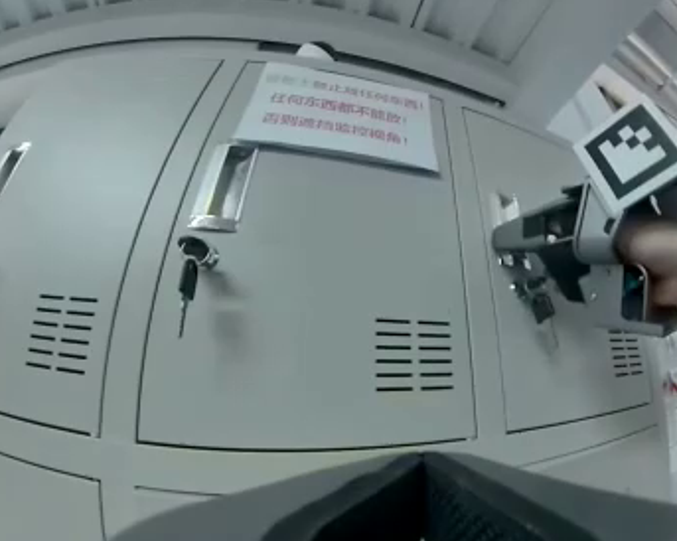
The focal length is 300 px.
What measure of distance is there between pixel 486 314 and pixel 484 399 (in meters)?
0.079

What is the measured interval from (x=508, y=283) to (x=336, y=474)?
255 millimetres

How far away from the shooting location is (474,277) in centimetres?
26.3

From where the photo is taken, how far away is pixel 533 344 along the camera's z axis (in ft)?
0.787

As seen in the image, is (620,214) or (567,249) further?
(567,249)

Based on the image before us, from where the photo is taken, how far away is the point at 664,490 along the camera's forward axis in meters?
0.167

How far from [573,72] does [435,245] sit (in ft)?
4.317

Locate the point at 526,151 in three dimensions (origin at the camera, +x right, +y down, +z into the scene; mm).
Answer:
(256, -181, 360)

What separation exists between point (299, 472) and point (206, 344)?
0.113 m

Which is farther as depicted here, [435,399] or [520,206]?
[520,206]

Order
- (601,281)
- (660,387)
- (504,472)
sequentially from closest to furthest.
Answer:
1. (504,472)
2. (601,281)
3. (660,387)

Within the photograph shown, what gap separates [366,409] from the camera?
206mm

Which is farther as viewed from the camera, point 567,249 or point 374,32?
point 374,32

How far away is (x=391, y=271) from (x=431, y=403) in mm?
116

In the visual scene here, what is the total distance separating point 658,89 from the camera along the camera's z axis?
2173mm

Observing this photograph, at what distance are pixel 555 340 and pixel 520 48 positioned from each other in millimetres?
1496

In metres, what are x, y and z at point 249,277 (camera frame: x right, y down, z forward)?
(-0.070, 0.005, 0.240)

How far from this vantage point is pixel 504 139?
362 millimetres

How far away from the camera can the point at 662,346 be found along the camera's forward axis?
0.348 metres

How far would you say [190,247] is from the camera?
21.6 centimetres

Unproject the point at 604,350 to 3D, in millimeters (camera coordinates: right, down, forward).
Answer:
(301, 87, 245)

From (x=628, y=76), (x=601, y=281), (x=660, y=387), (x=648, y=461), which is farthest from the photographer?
(x=628, y=76)

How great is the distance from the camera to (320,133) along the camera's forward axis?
0.310m
